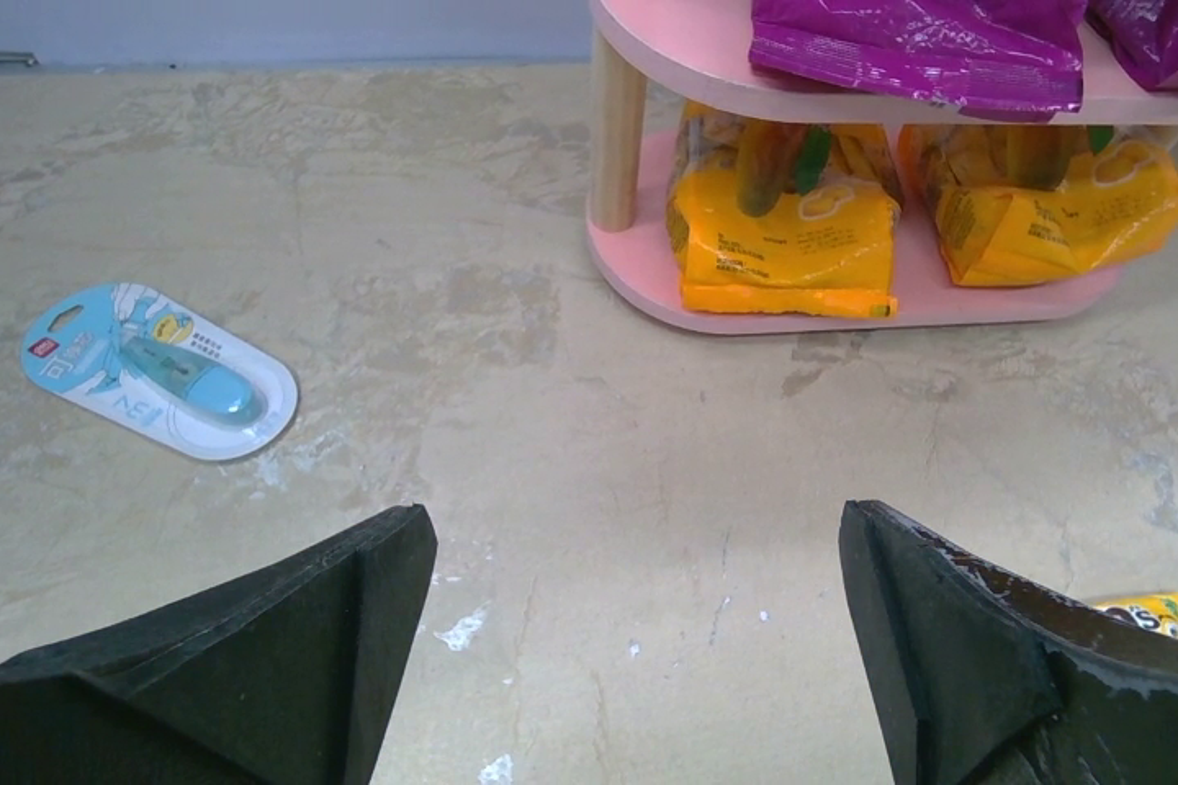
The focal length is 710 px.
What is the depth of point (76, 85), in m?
0.515
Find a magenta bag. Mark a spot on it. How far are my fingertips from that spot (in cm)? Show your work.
Where the fingertips would meet: pixel (637, 518), depth ~ 14.8 cm
Magenta bag: pixel (979, 56), depth ~ 26.8 cm
Ahead = object depth - fingertip depth = 26.8 - 14.8 = 12.0 cm
Right of the fingertips ~ 12.5 cm
Down from the fingertips ~ -15.7 cm
Total distance = sqrt(ahead**2 + right**2 + down**2) = sqrt(12.0**2 + 12.5**2 + (-15.7)**2) = 23.4 cm
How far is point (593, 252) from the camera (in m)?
0.464
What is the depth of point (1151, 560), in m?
0.415
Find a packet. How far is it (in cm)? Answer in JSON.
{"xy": [126, 355], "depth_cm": 39.4}
